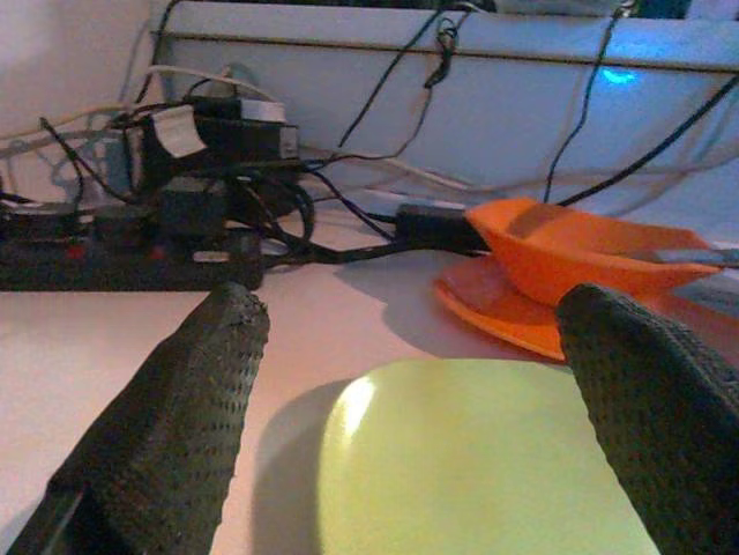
> how much farther is the spot at (226, 231) compared to the spot at (194, 319)
0.298 m
> what depth is the spot at (122, 58) at
0.559 m
> Which is farther away in this picture, the spot at (326, 485) or the spot at (493, 66)?
The spot at (493, 66)
> Find the real distance, not the image one, between the spot at (251, 260) and the spot at (122, 58).
0.381 m
> Where along the depth axis is the spot at (110, 46), counting from the camera?
0.540 m
> How far into the scene is the spot at (251, 260), counting from the camera?
0.362 m
